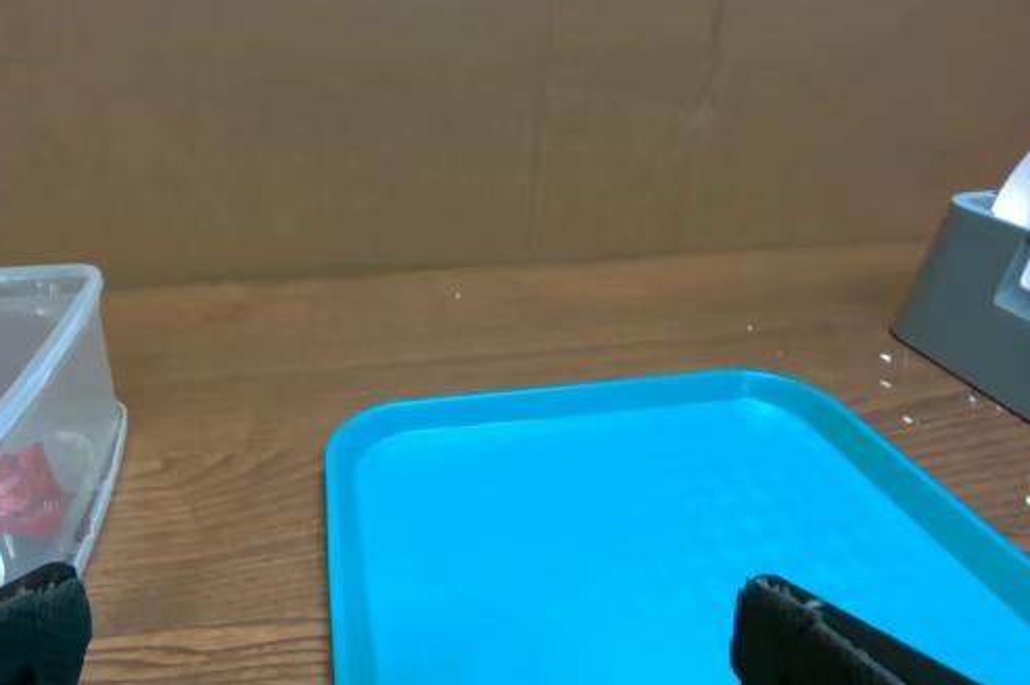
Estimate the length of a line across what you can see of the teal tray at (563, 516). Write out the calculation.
Real size ≈ 30.4 cm
Edge pixels: (328, 561), (1011, 545)
Size in the image = √((1011 − 328)² + (561 − 545)²) = 683 px
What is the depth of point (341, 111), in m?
0.549
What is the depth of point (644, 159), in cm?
60.1
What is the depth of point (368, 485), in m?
0.361
